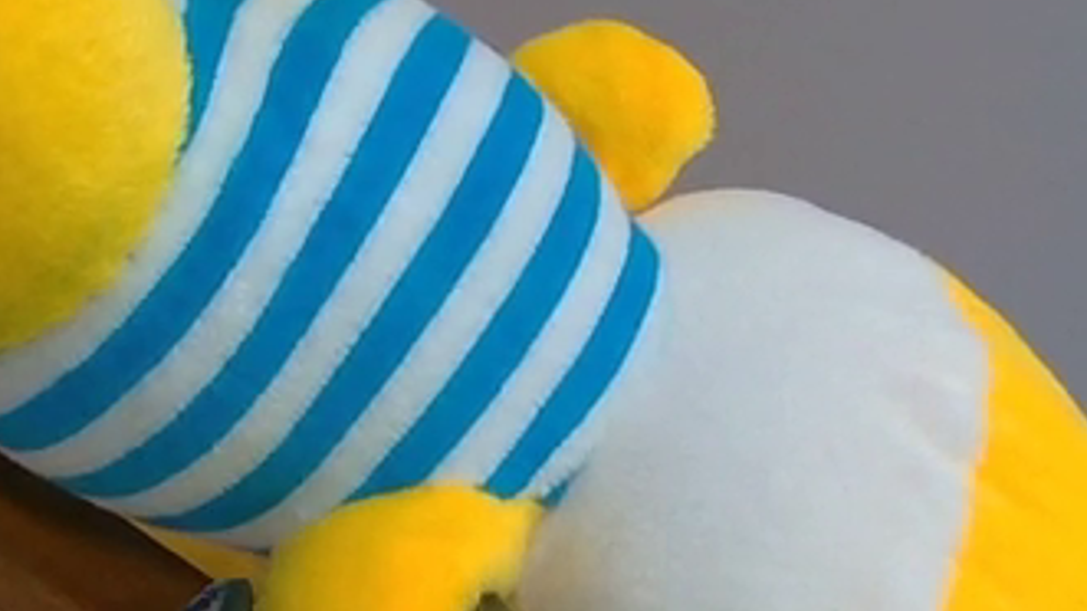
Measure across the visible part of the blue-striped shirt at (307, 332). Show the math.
True size ≈ 6.4 cm
Endpoints: (187, 530), (483, 44)
Size in pixels = √((483 − 187)² + (530 − 44)²) = 569 px
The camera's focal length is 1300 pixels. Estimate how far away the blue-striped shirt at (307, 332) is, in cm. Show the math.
Distance from the camera = focal length × true size ÷ size in pixels = 1300 × 6.4 ÷ 569 = 14.6 cm
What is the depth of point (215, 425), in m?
0.14
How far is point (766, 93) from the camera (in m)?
0.30
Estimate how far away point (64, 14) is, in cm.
11.8
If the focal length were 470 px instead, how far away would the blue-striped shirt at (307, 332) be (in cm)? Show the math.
Distance from the camera = focal length × true size ÷ size in pixels = 470 × 6.4 ÷ 569 = 5.3 cm
